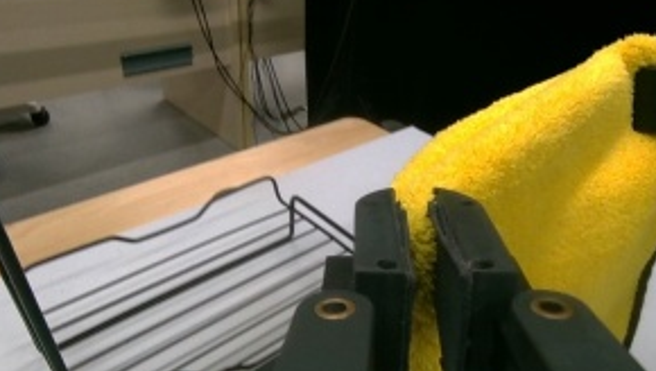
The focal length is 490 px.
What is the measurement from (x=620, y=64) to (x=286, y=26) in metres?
1.65

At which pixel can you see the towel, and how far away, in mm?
(550, 193), 138 mm

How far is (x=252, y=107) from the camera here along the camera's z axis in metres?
1.78

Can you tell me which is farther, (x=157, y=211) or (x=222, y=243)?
(x=157, y=211)

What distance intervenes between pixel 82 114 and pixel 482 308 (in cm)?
218.1

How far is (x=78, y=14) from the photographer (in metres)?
1.31

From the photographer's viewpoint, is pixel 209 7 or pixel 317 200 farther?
pixel 209 7

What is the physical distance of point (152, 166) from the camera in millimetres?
1710

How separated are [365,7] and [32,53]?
868 mm

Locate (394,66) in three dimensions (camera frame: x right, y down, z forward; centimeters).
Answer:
(21.9, -38.4, 159.5)

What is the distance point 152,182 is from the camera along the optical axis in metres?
0.53

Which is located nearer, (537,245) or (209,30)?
(537,245)

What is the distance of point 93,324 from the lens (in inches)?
13.40

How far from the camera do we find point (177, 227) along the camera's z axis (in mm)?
437

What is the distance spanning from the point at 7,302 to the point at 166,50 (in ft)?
4.17

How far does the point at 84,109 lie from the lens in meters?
2.04

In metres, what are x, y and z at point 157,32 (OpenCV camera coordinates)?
(-0.486, -0.436, 1.460)

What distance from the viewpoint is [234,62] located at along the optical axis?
1662 millimetres
